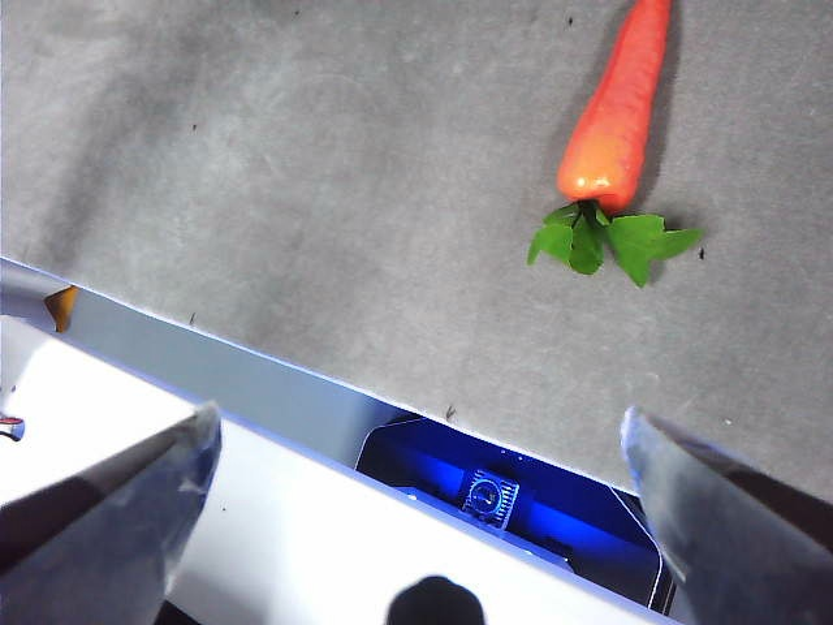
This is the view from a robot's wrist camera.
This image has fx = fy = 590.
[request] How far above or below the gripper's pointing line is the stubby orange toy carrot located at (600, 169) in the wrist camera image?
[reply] 31mm up.
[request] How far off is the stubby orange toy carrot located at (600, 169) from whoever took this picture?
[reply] Around 298mm.
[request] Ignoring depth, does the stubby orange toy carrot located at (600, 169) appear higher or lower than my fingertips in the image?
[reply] Higher.
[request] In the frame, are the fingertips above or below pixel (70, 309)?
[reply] Below.
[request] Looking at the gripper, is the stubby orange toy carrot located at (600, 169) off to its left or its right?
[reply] Right.
